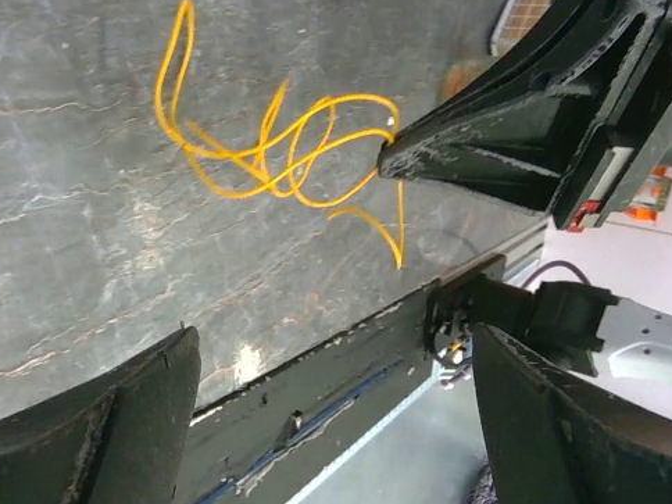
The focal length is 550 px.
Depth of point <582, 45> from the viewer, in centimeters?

about 19.4 cm

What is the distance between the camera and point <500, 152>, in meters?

about 0.235 m

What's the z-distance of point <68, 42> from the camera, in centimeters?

about 18.8 cm

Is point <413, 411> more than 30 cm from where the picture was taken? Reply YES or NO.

YES

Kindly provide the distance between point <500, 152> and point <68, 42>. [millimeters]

about 172 mm

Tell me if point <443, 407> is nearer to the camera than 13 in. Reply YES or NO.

NO

